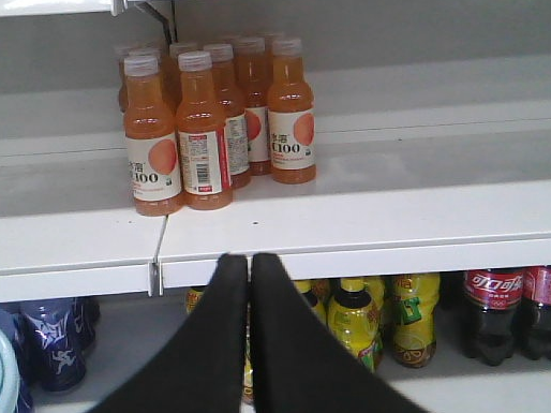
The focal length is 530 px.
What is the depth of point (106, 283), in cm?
57.9
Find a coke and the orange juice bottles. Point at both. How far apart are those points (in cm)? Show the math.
Coke: at (493, 296), depth ≈ 75.2 cm
Orange juice bottles: at (216, 124), depth ≈ 64.9 cm
Offset across the image ≈ 45.1 cm
Depth offset = 75.2 - 64.9 = 10.3 cm
Straight-line distance = sqrt(offset across the image^2 + depth offset^2) = sqrt(45.1^2 + 10.3^2) = 46.3 cm
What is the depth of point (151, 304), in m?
0.987
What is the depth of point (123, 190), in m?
0.761
